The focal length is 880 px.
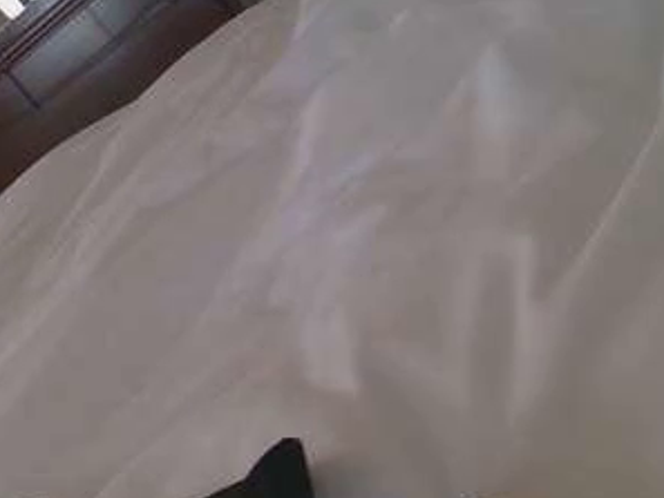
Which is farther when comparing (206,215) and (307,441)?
(206,215)

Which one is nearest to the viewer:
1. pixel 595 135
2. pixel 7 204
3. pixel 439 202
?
pixel 595 135

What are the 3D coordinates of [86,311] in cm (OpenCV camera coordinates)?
(-14.4, 3.7, 50.1)

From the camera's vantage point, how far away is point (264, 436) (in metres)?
0.282

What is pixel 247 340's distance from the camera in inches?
14.13

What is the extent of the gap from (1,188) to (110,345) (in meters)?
2.802

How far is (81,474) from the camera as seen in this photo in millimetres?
343

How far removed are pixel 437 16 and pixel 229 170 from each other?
0.511 ft

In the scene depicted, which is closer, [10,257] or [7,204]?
[10,257]

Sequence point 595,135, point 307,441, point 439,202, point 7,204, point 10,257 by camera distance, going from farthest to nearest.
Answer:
point 7,204 → point 10,257 → point 439,202 → point 595,135 → point 307,441

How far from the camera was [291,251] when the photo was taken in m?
0.408

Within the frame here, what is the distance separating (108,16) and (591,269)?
9.264 ft

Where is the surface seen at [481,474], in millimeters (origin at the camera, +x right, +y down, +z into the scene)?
(33, 51, 198)

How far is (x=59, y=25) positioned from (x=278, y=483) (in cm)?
285.0

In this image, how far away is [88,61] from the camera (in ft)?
9.451

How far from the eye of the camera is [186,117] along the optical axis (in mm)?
858

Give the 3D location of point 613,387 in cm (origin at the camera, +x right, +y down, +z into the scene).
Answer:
(5.9, 3.0, 19.2)

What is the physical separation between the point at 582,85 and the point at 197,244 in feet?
0.754

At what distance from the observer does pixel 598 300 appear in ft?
0.707

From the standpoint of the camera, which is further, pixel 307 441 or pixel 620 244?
pixel 307 441

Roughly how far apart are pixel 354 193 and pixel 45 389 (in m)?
0.189

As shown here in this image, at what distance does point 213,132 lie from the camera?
66.9cm

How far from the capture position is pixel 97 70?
2892 mm
